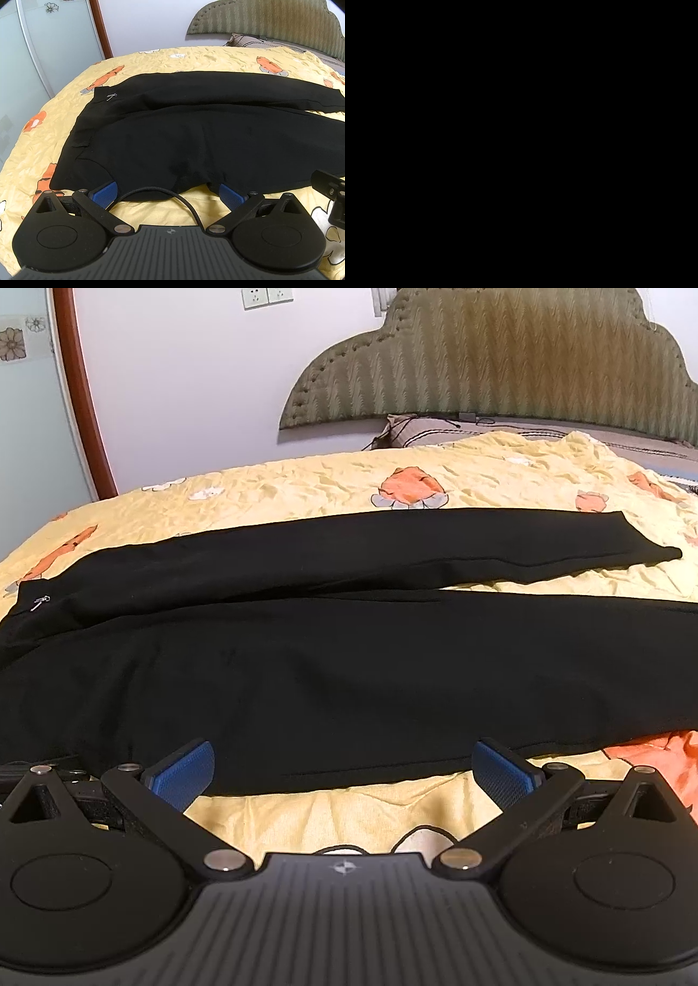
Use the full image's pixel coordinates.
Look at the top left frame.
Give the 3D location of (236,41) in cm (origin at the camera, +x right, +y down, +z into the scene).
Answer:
(49.7, -77.2, 94.7)

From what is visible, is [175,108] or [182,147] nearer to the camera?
[182,147]

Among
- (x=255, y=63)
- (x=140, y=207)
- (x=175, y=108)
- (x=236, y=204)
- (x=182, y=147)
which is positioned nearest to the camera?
(x=236, y=204)

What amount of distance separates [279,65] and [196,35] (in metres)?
0.947

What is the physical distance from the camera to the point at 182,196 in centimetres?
17.5

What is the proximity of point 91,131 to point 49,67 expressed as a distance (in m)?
0.778

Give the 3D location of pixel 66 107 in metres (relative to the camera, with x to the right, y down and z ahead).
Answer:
(-0.296, -0.104, 0.382)

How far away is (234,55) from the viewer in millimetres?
508

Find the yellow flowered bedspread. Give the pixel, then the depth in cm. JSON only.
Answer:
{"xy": [164, 213], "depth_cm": 16.3}

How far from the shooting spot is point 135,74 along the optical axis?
463 millimetres

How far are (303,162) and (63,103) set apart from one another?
1.912 feet

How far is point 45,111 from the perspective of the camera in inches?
15.26

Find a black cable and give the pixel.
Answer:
[187,205]

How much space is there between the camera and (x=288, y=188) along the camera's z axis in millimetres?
150

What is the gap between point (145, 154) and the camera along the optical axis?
224mm

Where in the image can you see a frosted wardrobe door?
(43,43)

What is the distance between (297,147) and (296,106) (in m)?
0.111

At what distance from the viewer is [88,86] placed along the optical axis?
0.468 meters

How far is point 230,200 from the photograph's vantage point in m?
0.109

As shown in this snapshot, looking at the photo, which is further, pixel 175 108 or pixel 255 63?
pixel 255 63
